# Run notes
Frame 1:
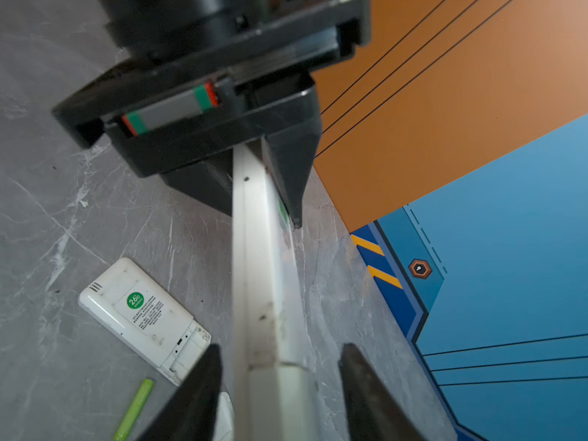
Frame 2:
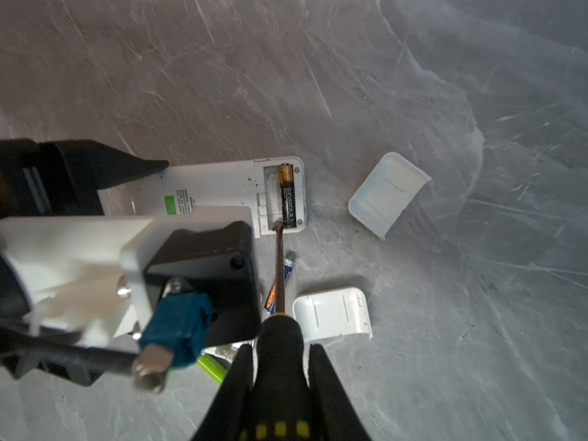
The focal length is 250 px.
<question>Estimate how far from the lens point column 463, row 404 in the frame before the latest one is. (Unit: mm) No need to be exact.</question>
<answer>Point column 463, row 404 in the frame before the latest one lies at roughly 615 millimeters from the camera.</answer>
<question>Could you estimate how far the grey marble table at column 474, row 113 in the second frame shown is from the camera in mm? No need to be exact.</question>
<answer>The estimated depth of the grey marble table at column 474, row 113 in the second frame shown from the camera is 199 millimeters.</answer>
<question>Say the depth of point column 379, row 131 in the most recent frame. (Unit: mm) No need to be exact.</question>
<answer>The range from the camera to point column 379, row 131 in the most recent frame is 203 millimeters.</answer>
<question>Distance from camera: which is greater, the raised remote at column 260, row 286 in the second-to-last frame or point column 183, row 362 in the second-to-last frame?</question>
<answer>Looking at the raised remote at column 260, row 286 in the second-to-last frame and point column 183, row 362 in the second-to-last frame, the one further back is point column 183, row 362 in the second-to-last frame.</answer>
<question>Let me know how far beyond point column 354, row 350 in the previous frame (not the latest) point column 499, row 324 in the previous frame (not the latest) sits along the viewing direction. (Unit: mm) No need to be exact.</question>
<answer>Point column 499, row 324 in the previous frame (not the latest) is farther from the camera than point column 354, row 350 in the previous frame (not the latest) by 450 millimeters.</answer>
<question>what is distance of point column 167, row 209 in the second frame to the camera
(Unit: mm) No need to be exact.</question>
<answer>The estimated depth of point column 167, row 209 in the second frame from the camera is 181 millimeters.</answer>
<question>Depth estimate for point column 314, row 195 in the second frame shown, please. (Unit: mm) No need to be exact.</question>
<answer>The depth at point column 314, row 195 in the second frame shown is 204 millimeters.</answer>
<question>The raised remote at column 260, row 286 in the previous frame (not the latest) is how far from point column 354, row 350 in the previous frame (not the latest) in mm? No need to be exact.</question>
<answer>The direct distance between point column 354, row 350 in the previous frame (not the latest) and the raised remote at column 260, row 286 in the previous frame (not the latest) works out to 39 millimeters.</answer>
